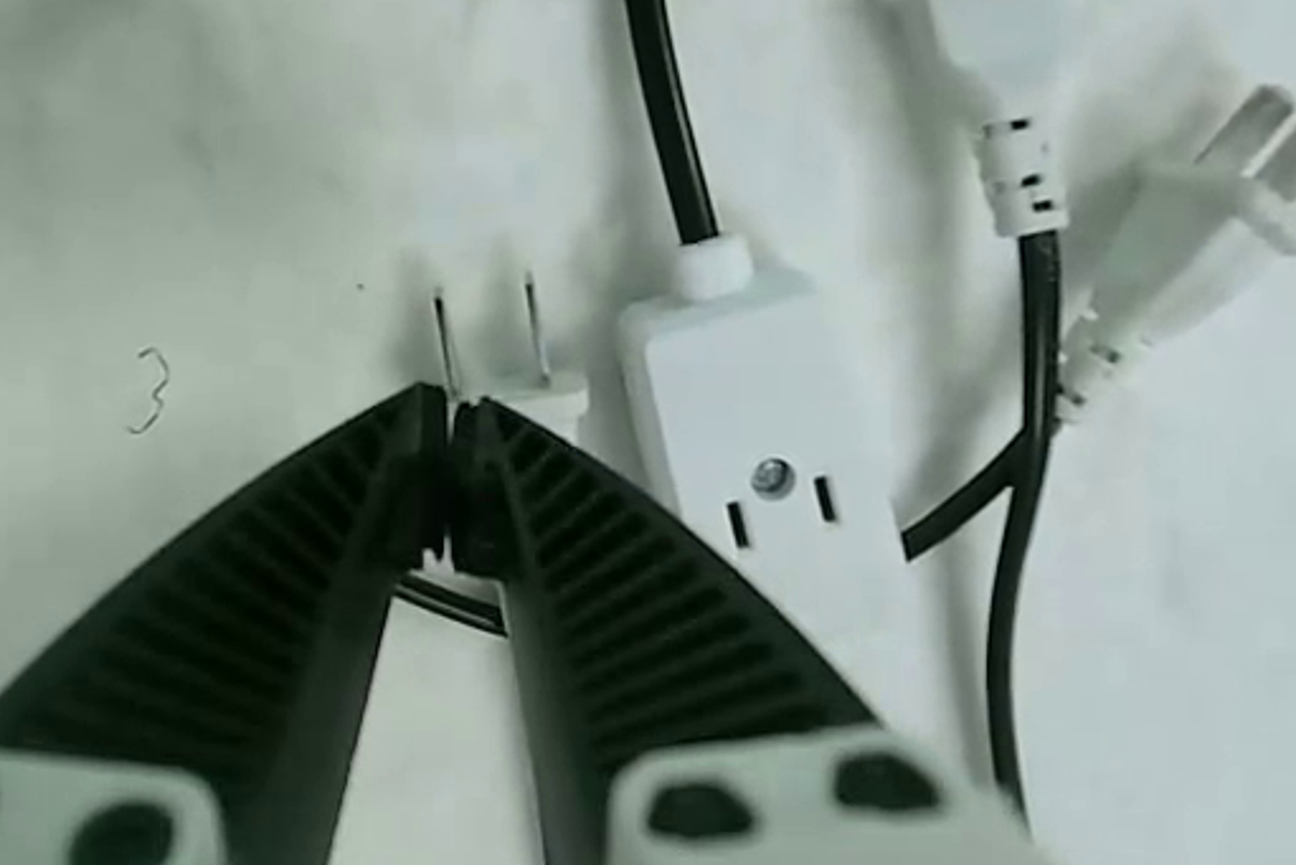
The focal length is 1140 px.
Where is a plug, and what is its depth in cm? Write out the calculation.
Pixel: (1208, 221)
Opposite edges: (1134, 202), (1215, 310)
Size in pixels = √((1215 − 1134)² + (310 − 202)²) = 135 px
Physical size ≈ 1.9 cm
Distance = focal length × physical size ÷ size in pixels = 1140 × 1.9 ÷ 135 = 16.0 cm
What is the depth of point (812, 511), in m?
0.155
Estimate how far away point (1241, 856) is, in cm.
19.4
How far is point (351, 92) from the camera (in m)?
0.161
